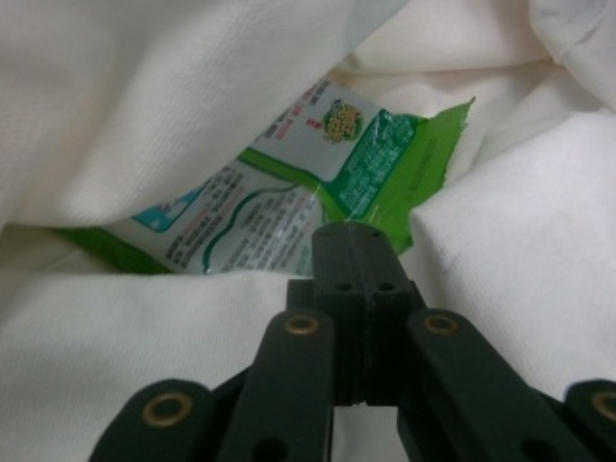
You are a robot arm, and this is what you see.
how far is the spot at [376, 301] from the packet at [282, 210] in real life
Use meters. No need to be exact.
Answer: ~0.07 meters
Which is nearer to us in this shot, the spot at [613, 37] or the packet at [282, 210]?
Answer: The packet at [282, 210]
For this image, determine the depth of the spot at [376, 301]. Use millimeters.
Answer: ~71 millimeters
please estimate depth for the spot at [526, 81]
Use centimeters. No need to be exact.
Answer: ~18 centimeters
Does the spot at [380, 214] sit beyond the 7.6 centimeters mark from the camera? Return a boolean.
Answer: True
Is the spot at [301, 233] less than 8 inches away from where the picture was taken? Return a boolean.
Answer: True
